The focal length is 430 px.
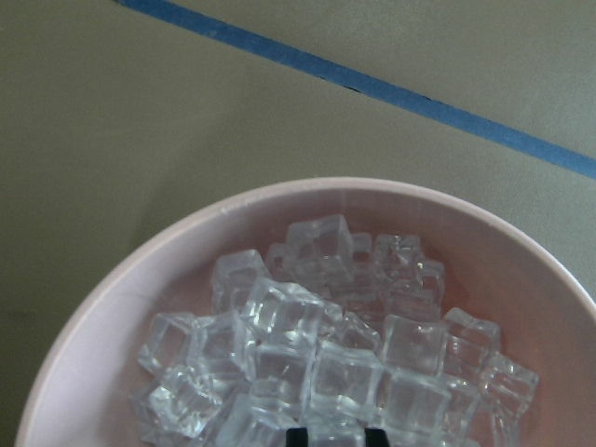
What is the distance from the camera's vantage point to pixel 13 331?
0.221 m

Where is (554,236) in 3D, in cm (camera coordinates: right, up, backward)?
(14.0, -0.8, -23.6)

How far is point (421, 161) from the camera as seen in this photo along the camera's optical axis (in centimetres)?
23.0

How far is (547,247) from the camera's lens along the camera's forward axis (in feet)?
0.774

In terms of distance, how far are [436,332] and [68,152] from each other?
19.8cm

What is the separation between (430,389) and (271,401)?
0.063 meters

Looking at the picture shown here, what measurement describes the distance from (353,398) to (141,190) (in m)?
0.144

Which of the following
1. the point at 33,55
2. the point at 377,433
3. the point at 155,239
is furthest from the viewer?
the point at 33,55

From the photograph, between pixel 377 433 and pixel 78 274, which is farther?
pixel 78 274

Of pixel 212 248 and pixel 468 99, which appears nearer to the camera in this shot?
pixel 212 248

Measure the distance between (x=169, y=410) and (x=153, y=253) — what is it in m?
0.077

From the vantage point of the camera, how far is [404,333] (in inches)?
7.12

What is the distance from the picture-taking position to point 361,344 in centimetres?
18.2

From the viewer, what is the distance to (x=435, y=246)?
17.9 centimetres

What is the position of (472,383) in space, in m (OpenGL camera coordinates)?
(0.074, -0.068, -0.183)

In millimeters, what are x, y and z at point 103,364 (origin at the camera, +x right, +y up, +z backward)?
(-73, -53, -161)

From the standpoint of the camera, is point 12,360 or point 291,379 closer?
point 291,379

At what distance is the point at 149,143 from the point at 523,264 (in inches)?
7.07

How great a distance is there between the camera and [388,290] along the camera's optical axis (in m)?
0.187

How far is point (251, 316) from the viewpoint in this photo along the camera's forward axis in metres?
0.174

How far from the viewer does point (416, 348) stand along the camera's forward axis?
7.05 inches

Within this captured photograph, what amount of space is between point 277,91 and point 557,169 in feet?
0.516

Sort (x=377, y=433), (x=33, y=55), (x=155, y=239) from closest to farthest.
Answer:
(x=155, y=239), (x=377, y=433), (x=33, y=55)
